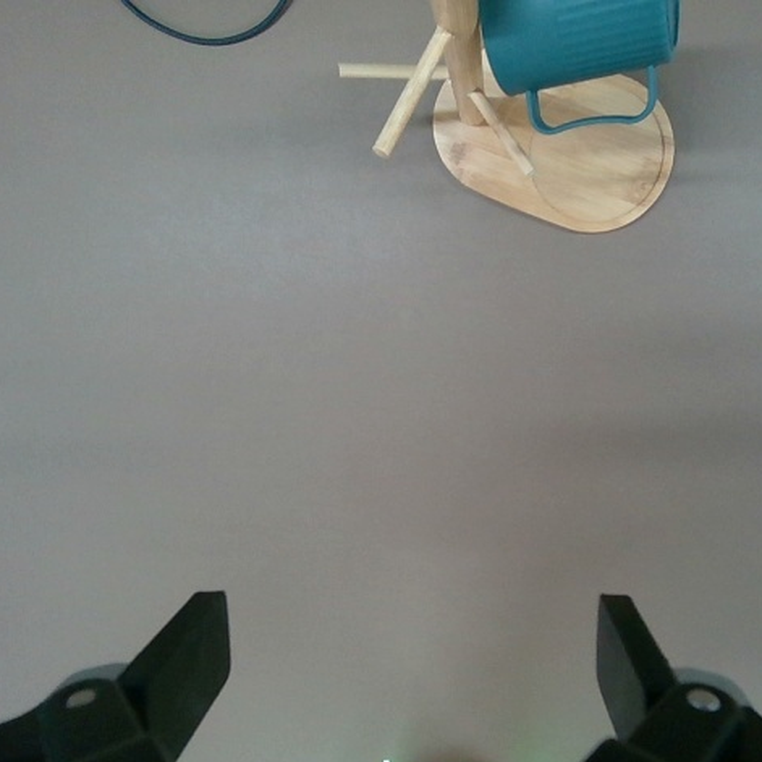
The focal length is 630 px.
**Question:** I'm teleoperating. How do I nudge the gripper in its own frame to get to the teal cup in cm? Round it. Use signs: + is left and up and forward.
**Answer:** (-6, 24, 19)

